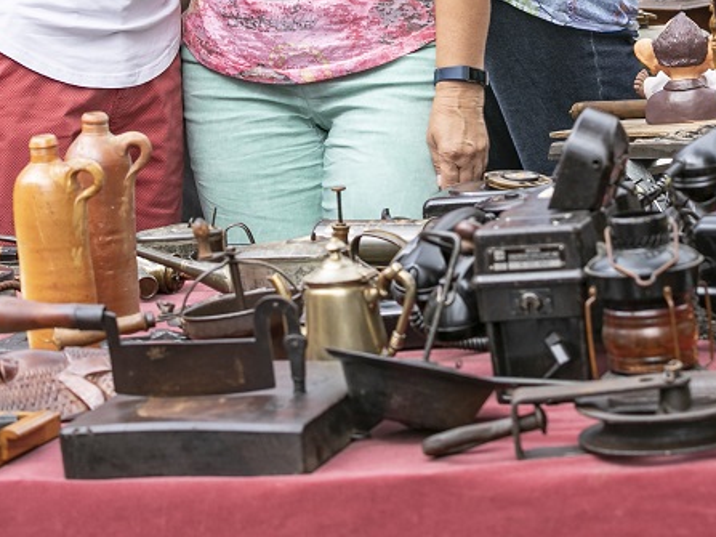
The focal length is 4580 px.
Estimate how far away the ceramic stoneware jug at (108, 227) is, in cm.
501.9
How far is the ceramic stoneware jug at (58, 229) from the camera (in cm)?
492.8
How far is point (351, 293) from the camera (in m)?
4.720
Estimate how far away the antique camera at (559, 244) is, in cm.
452.3
